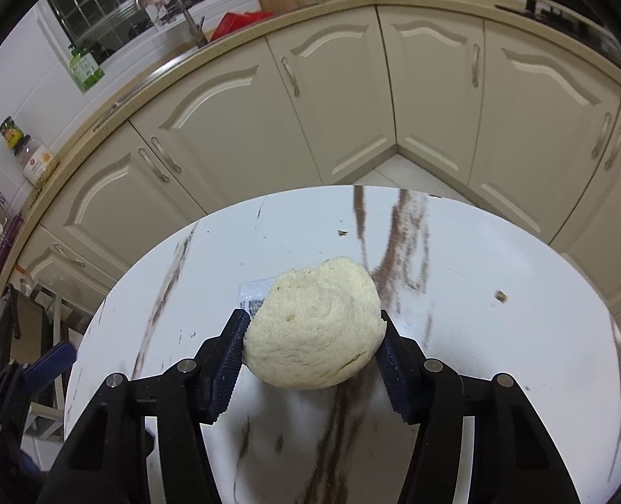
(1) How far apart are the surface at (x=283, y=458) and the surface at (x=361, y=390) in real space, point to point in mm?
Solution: ~60 mm
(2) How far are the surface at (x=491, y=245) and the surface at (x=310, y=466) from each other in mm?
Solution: ~169 mm
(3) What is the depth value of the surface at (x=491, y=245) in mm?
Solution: ~135 mm
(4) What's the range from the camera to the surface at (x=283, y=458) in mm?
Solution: ~109 mm
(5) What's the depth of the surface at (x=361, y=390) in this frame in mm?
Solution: ~120 mm
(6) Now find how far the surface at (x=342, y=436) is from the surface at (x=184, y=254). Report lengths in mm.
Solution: ~186 mm
